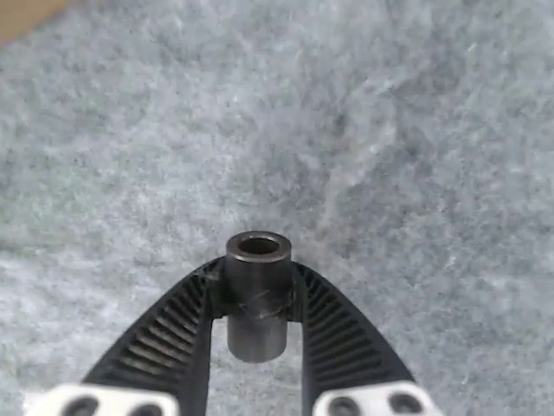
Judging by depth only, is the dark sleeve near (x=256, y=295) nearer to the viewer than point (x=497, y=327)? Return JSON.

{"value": true}

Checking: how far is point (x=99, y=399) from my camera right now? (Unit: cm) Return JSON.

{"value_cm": 7.4}

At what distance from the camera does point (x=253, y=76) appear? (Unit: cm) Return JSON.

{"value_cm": 12.9}

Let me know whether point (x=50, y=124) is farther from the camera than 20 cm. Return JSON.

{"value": false}

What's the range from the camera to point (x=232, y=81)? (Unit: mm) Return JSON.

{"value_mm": 130}

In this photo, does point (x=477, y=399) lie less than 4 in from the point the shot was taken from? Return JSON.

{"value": false}

